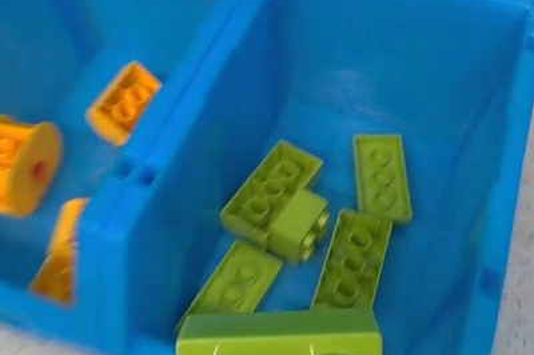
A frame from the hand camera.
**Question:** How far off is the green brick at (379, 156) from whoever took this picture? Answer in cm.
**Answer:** 34.2cm.

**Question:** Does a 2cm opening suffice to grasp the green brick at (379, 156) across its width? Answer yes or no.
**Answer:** No.

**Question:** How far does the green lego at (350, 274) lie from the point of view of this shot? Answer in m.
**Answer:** 0.291m.

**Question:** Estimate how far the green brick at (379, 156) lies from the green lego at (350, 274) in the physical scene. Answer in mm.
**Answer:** 93mm.

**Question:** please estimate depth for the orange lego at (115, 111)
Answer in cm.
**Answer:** 33.6cm.

